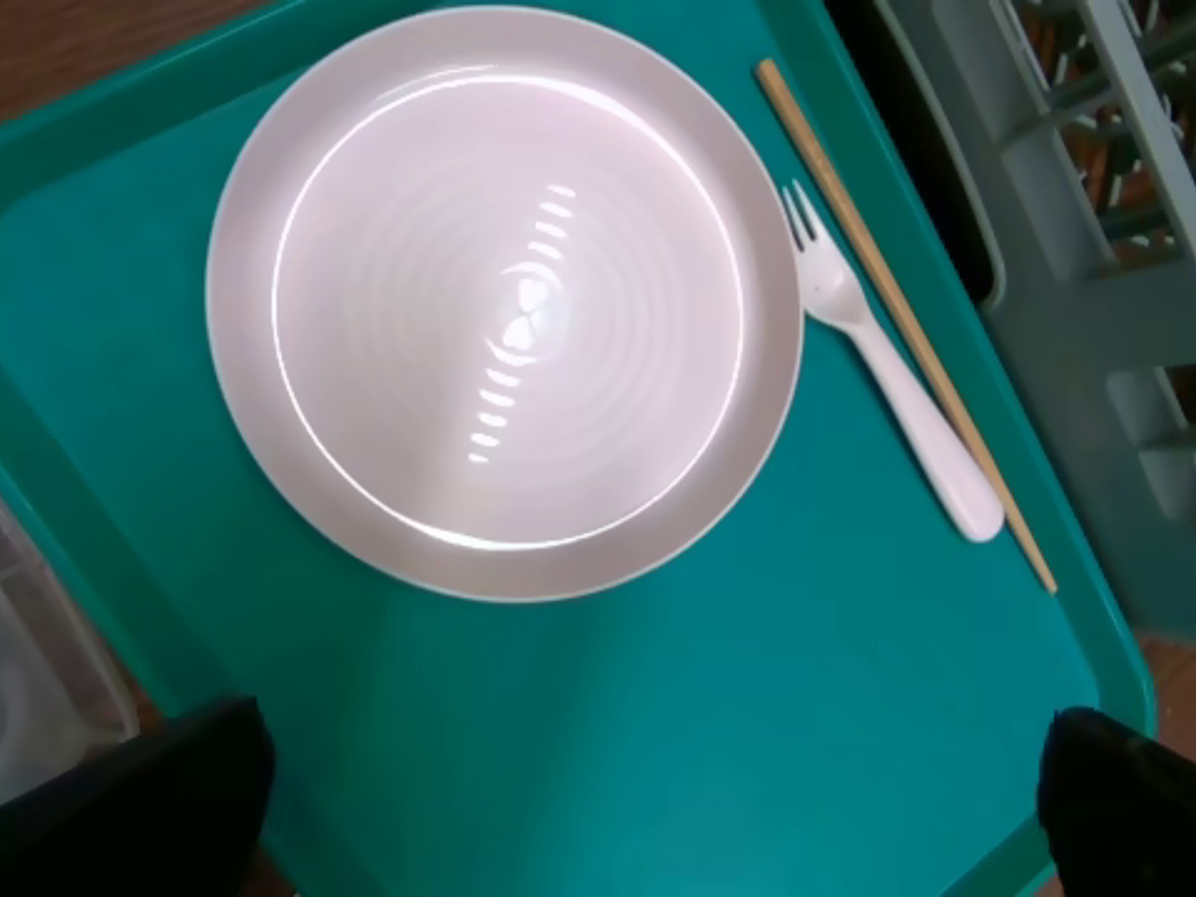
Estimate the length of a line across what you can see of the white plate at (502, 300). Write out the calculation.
Actual size: about 18.5 cm
Edge pixels: (208, 303), (798, 303)
Size in the image = 798 - 208 = 590 px
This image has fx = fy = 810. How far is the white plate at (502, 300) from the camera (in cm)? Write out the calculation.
Depth = focal length * actual size / size in the image = 810 * 18.5 / 590 = 25.4 cm
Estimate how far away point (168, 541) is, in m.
0.247
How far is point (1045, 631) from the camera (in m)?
0.338
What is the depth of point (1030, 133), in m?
0.257
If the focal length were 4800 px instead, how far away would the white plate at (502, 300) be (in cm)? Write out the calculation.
Depth = focal length * actual size / size in the image = 4800 * 18.5 / 590 = 150.5 cm
